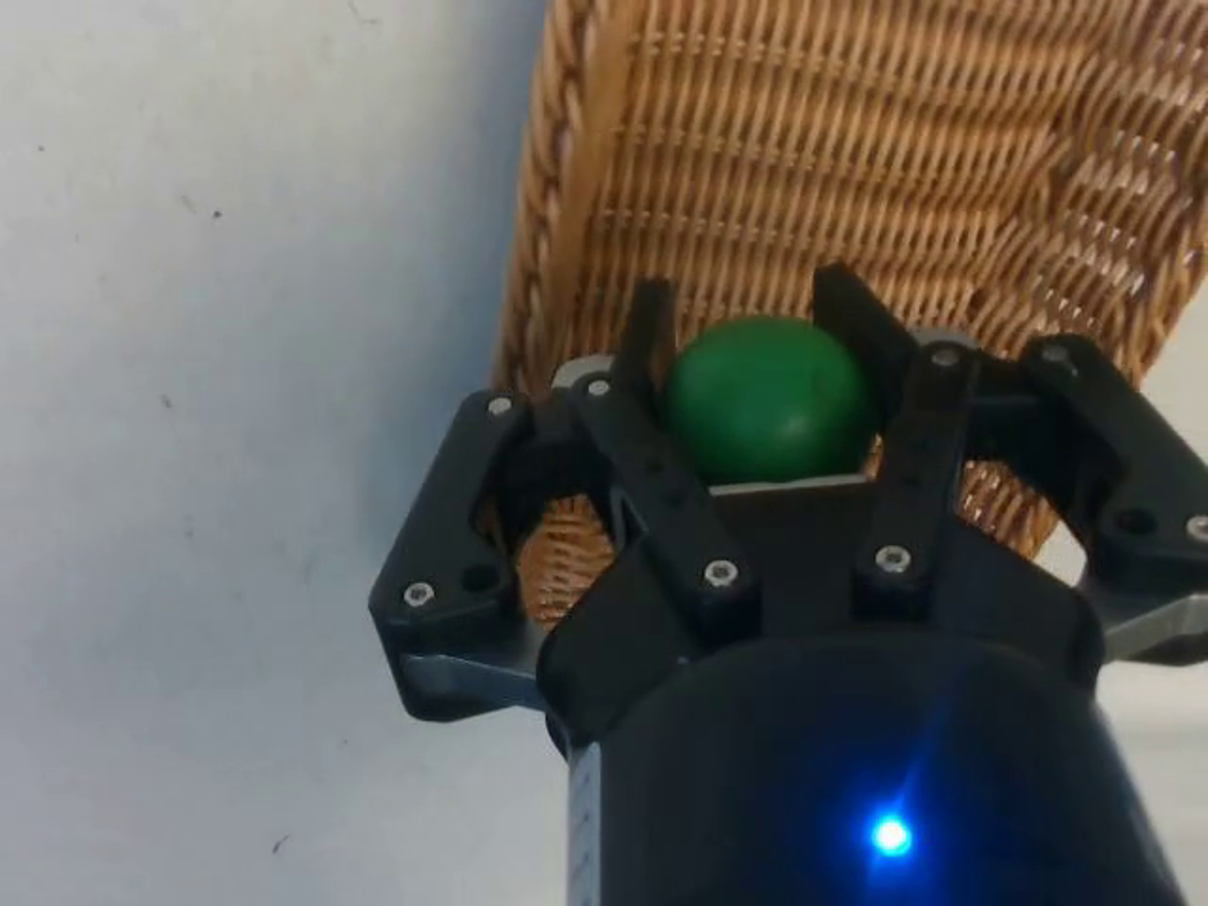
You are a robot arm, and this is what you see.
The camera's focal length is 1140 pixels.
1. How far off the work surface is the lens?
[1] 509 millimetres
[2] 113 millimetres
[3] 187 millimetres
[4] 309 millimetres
4
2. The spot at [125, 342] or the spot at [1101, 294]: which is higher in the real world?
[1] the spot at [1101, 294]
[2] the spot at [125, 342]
1
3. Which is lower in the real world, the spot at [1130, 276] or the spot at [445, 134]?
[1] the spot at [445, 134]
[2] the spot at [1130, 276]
1
